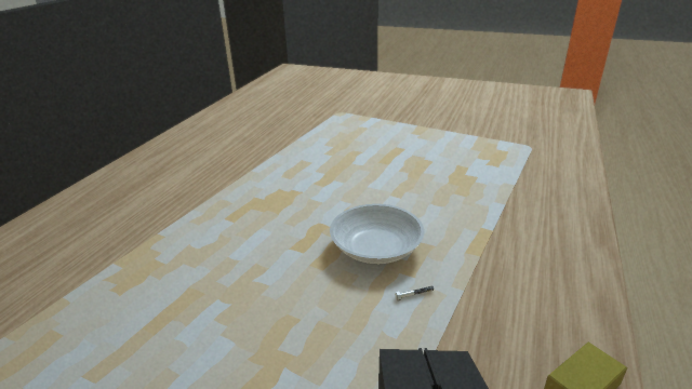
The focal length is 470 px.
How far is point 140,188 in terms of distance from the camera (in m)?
0.537

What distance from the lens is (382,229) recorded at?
1.464 ft

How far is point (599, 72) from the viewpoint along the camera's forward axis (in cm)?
234.9

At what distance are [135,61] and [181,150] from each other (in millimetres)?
268

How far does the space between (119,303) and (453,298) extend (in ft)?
0.868

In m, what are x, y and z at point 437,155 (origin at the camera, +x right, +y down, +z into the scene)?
(0.113, -0.049, 0.588)

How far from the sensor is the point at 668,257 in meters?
1.589

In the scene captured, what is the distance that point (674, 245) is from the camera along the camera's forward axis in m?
1.643

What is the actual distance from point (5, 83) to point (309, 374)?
55.7 cm

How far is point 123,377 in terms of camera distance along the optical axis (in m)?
0.316

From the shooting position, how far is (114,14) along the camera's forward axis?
731 mm

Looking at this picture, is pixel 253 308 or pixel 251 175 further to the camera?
pixel 251 175

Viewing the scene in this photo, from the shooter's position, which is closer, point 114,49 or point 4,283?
point 4,283

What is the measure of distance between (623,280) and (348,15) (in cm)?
143.7

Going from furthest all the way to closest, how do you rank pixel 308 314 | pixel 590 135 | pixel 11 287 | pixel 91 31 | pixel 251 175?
pixel 91 31
pixel 590 135
pixel 251 175
pixel 11 287
pixel 308 314

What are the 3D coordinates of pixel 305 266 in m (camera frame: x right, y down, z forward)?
(-0.035, 0.062, 0.410)

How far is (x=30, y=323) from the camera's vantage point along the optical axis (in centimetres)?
36.0
